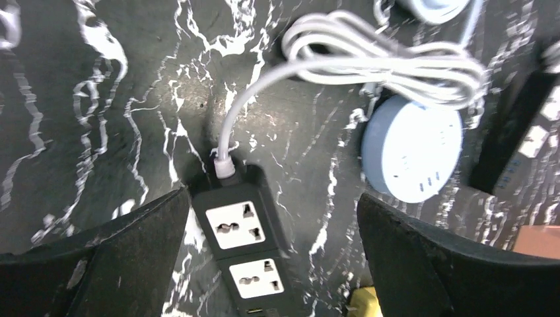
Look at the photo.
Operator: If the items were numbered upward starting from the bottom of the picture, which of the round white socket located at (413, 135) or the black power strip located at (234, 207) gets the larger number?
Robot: The round white socket.
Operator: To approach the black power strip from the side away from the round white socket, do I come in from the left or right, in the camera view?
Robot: Left.
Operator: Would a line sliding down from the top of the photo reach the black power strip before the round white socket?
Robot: No.
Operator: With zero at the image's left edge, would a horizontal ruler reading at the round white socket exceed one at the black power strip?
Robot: Yes.
